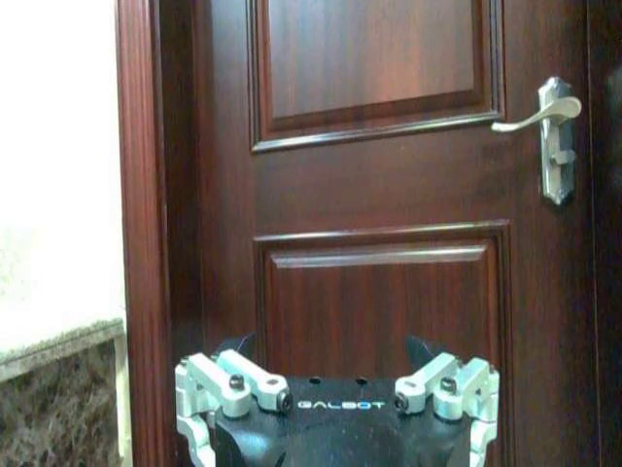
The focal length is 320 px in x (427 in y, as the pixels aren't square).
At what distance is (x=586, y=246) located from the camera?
49.2cm

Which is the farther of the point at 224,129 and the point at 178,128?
the point at 224,129

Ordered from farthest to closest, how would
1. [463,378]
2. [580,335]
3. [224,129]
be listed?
[224,129], [580,335], [463,378]

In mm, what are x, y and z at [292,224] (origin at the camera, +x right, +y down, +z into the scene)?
(-46, -17, 603)

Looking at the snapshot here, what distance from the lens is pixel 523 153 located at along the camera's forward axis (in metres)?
0.513

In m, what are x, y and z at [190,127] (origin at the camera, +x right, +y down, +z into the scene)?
(-0.248, -0.159, 0.616)

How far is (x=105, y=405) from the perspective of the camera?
1.756ft

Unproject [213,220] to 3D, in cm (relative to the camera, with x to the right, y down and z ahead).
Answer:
(-20.8, -2.4, 63.8)

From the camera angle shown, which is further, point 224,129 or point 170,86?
point 224,129

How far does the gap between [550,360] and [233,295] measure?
56.1 centimetres

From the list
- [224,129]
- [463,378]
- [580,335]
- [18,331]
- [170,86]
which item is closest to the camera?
[463,378]

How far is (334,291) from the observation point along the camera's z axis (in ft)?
1.925

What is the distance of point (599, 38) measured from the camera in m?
0.463

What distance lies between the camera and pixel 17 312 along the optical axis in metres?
0.535

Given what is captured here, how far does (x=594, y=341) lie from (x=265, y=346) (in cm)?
54.8

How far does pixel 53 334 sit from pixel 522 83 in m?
0.765

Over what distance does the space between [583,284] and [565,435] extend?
184 mm

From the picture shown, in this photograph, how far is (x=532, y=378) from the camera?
0.512 meters

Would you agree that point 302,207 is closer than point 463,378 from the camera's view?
No

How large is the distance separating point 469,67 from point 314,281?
38.9 centimetres

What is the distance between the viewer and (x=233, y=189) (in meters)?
0.629

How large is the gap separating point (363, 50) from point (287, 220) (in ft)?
0.899

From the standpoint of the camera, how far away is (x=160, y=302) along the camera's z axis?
1.775 feet
